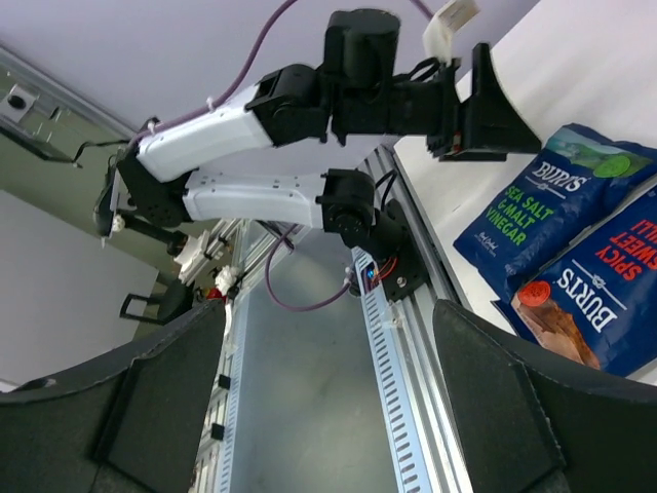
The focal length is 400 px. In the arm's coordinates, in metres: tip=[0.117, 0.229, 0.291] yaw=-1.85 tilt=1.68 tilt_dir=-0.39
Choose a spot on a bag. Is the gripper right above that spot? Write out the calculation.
Bag: at (582, 175)
Where the gripper would land: (624, 487)
Error right in the picture ~ 0.105 m (measured parallel to the ground, though from here the point appears left of the landing spot)
Error up in the picture ~ 0.246 m
Picture right, in the arm's axes = (cos(yaw), sin(yaw)) = (cos(-1.85), sin(-1.85)) = (-0.276, -0.961)
Picture up, in the arm's axes = (-sin(yaw), cos(yaw)) = (0.961, -0.276)
Move = error right * picture right + error up * picture up = 0.105 * (-0.276, -0.961) + 0.246 * (0.961, -0.276) = (0.207, -0.169) m
New position = tip + move = (0.117, 0.229) + (0.207, -0.169) = (0.324, 0.060) m
Distance to move = sqrt(0.207**2 + (-0.169)**2) = 0.267 m
Lined up (within 0.02 m)? 0.267 >= 0.02, so no
